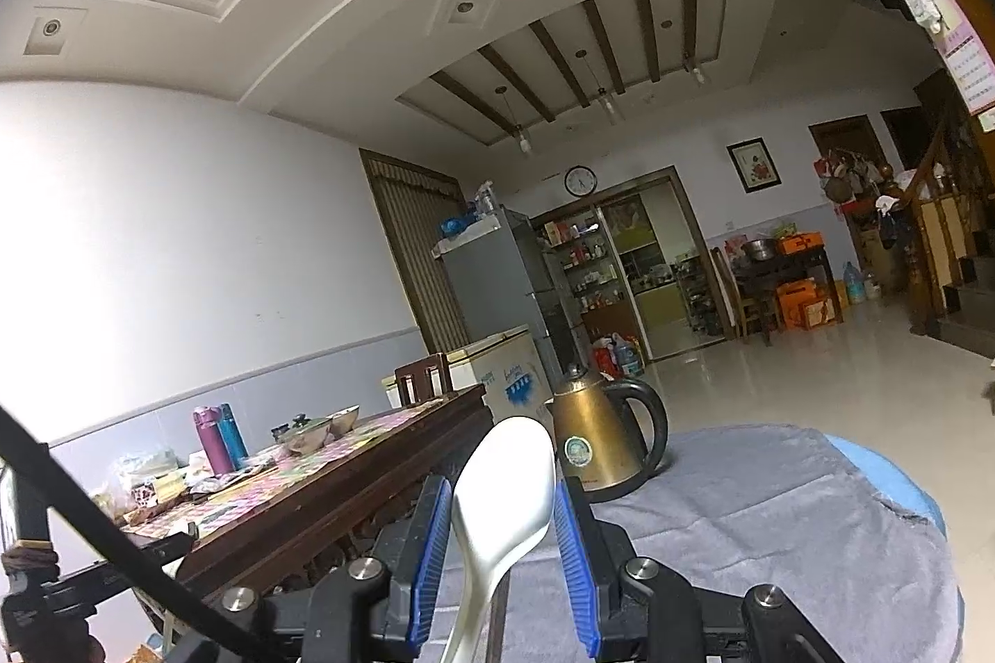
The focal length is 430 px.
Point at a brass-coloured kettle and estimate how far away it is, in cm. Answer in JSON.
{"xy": [600, 443], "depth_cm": 67.3}
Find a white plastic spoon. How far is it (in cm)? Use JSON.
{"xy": [504, 489], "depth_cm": 12.9}
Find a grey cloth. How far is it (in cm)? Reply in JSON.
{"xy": [747, 505], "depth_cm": 48.4}
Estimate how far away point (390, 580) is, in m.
0.08
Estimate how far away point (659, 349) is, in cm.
469.2
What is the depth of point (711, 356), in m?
3.73
